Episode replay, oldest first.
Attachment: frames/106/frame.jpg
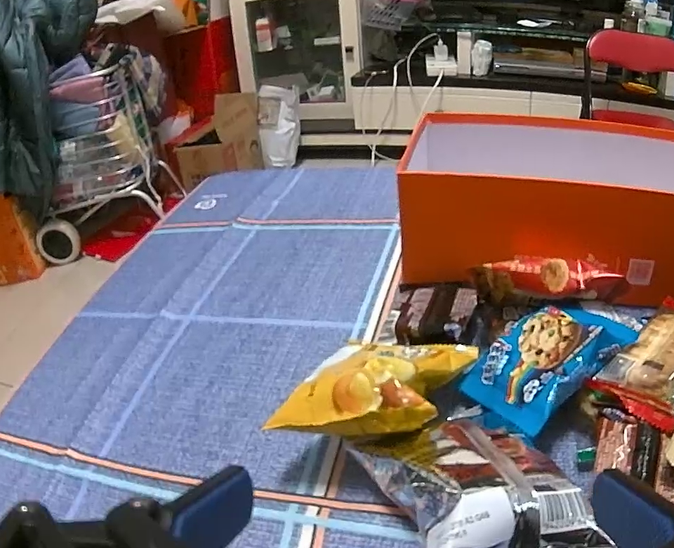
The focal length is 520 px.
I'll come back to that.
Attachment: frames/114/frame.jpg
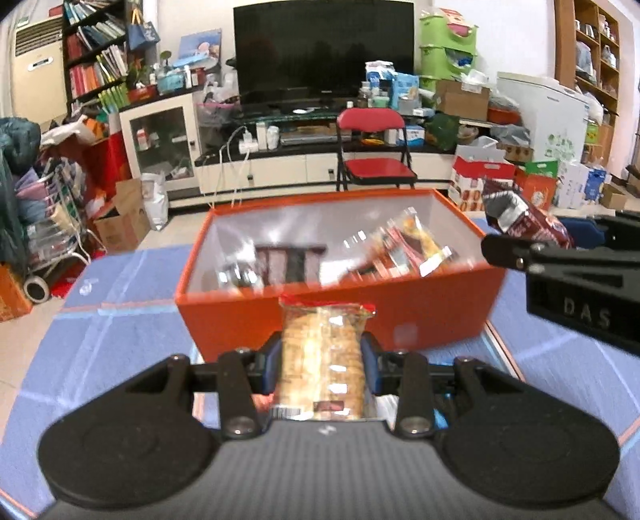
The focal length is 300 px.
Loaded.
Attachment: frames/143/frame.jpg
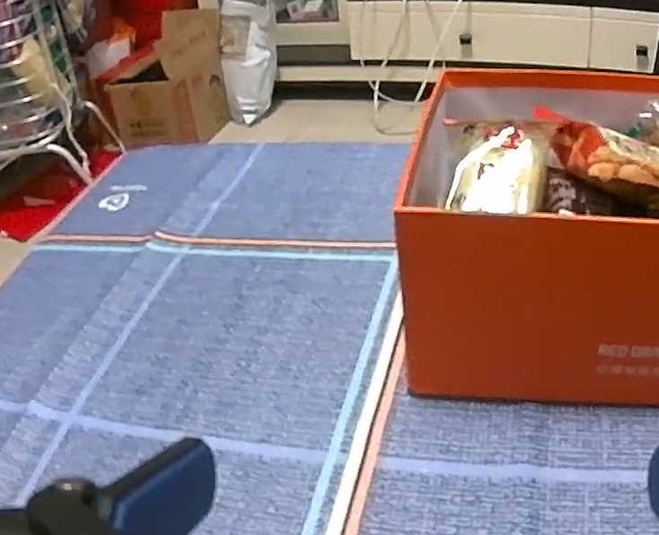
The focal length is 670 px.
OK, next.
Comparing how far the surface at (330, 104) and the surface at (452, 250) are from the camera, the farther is the surface at (330, 104).
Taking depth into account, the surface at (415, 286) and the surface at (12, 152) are 129.2 centimetres apart.
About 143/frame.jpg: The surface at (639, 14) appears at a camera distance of 128.8 centimetres.
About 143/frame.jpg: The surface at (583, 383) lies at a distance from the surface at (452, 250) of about 9.1 centimetres.
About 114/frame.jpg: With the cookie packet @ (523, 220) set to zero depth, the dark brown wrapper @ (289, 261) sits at 13.2 centimetres.
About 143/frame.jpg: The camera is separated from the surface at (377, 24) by 152.4 centimetres.
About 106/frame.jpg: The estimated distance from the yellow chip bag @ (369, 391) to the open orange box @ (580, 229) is 20.4 centimetres.
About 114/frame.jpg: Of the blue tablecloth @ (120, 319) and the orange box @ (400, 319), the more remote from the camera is the blue tablecloth.
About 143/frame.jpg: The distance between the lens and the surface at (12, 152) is 131.5 centimetres.
